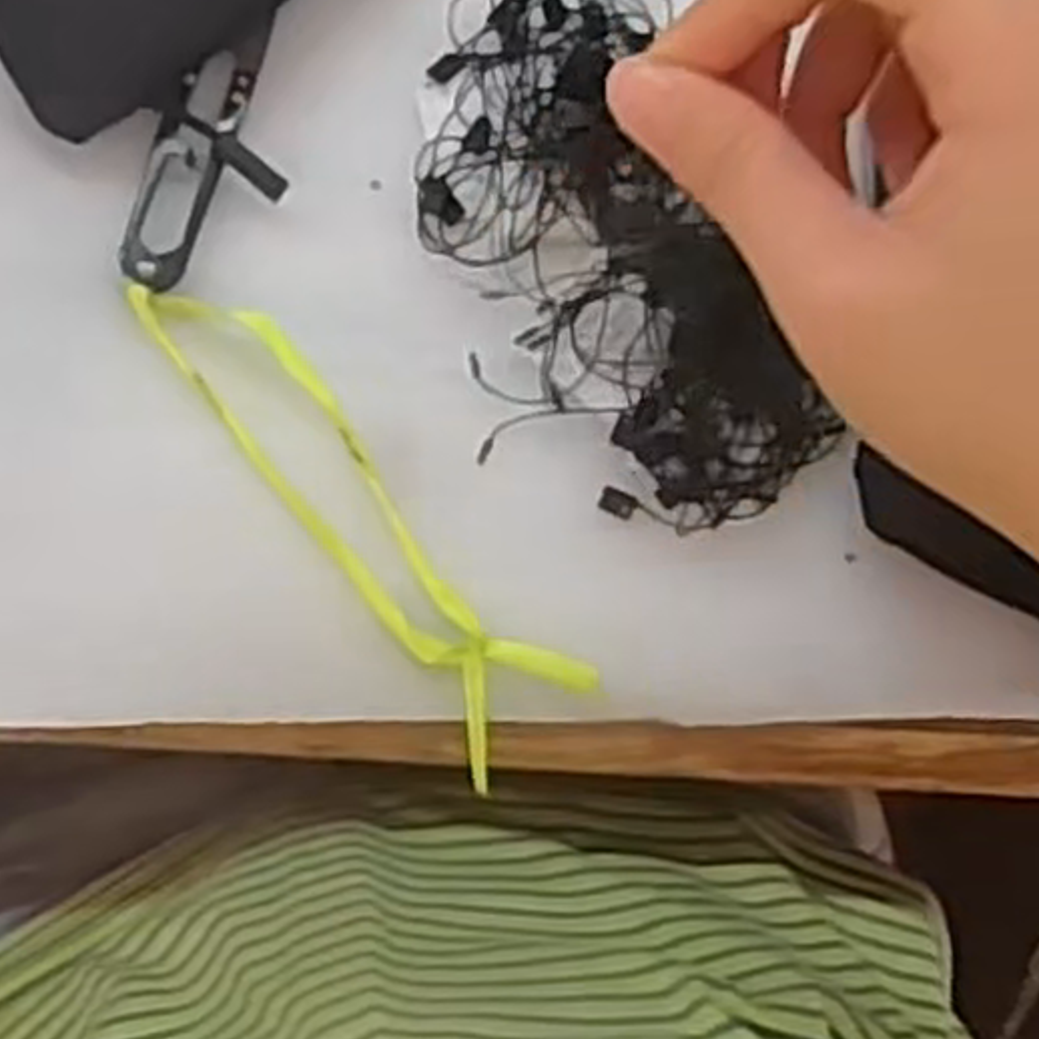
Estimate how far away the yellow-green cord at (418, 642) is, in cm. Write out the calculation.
Edge pixels: (125, 289), (493, 694)
Physical span ≈ 15.2 cm
Apparent span = √((493 - 125)² + (694 - 289)²) = 547 px
Focal length ≈ 1530 px
Distance from the camera = focal length × physical span / apparent span = 1530 × 15.2 / 547 = 42.5 cm
